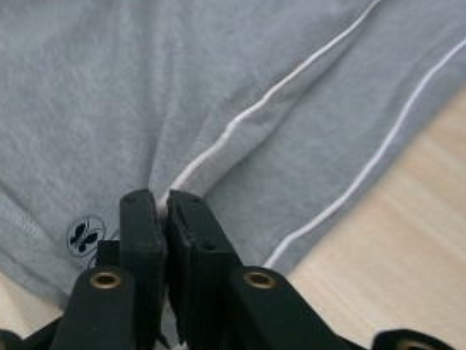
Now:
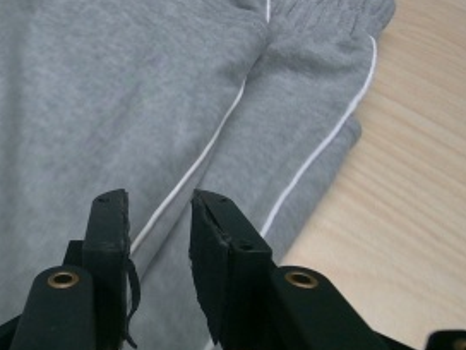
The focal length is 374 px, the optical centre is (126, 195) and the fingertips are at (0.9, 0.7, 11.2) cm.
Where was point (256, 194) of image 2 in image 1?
[403, 75]
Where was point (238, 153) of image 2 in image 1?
[388, 40]
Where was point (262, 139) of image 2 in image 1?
[411, 33]
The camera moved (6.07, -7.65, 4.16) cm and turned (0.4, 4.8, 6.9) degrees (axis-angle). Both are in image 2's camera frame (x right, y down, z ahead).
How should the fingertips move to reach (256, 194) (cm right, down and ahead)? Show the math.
Match in image 1: (403, 75)
Lens distortion: small
Corrected for the turn = (403, 75) rotated by (-0.4, -4.8, -6.9) degrees = (342, 55)
Shift in y = 55 − 194 = -139 px
Pixels from centre = 55 − 195 = -140 px
Depth = (focal length × move down − pixels from centre × move ahead) ÷ shift = (374 × (-7.65) − (-140) × 4.16) ÷ (-139) = (-2861.1 − (-582.4)) ÷ (-139) = -2278.7 ÷ (-139) = 16.4 cm
Right of the camera = (x − centre x) × depth ÷ focal length = (256 − 126) × 16.4 ÷ 374 = 5.7 cm
Down from the camera = (y − centre y) × depth ÷ focal length = (194 − 195) × 16.4 ÷ 374 = 0.0 cm
From the fingertips = (right, down, depth) − fingertips = (5.7, 0.0, 16.4) − (0.9, 0.7, 11.2) = (4.8, -0.7, 5.2) cm
Between the fingers? no
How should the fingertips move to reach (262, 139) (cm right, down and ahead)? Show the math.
Match in image 1: (411, 33)
Lens distortion: small
Corrected for the turn = (411, 33) rotated by (-0.4, -4.8, -6.9) degrees = (344, 16)
Shift in y = 16 − 139 = -123 px
Pixels from centre = 16 − 195 = -179 px
Depth = (focal length × move down − pixels from centre × move ahead) ÷ shift = (374 × (-7.65) − (-179) × 4.16) ÷ (-123) = (-2861.1 − (-744.64)) ÷ (-123) = -2116.46 ÷ (-123) = 17.2 cm
Right of the camera = (x − centre x) × depth ÷ focal length = (262 − 126) × 17.2 ÷ 374 = 6.3 cm
Down from the camera = (y − centre y) × depth ÷ focal length = (139 − 195) × 17.2 ÷ 374 = -2.6 cm
From the fingertips = (right, down, depth) − fingertips = (6.3, -2.6, 17.2) − (0.9, 0.7, 11.2) = (5.4, -3.3, 6.0) cm
Between the fingers? no
